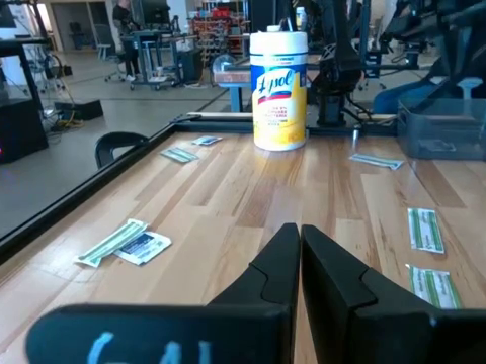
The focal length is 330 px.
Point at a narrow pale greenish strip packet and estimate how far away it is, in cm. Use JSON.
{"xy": [431, 286], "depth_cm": 31.3}
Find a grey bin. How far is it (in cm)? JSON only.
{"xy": [450, 127], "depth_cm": 55.2}
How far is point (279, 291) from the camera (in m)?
0.062
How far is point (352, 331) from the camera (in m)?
0.060
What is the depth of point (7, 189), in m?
2.331
